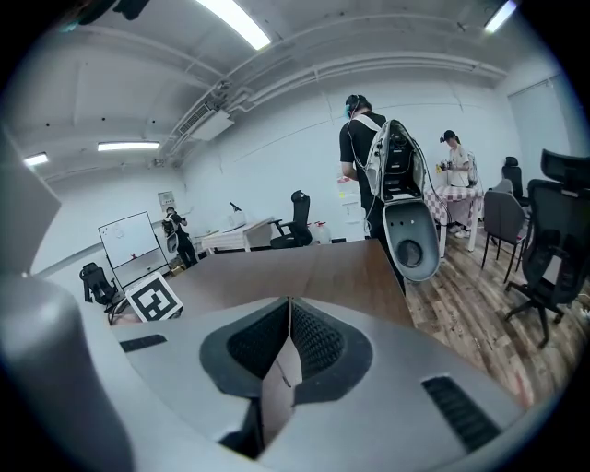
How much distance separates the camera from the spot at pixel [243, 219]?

8.2 ft

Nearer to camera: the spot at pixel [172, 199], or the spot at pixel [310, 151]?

The spot at pixel [310, 151]

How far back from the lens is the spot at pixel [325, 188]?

7.3 ft

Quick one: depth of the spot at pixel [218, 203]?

10.4 ft

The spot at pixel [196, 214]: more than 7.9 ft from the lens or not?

Yes

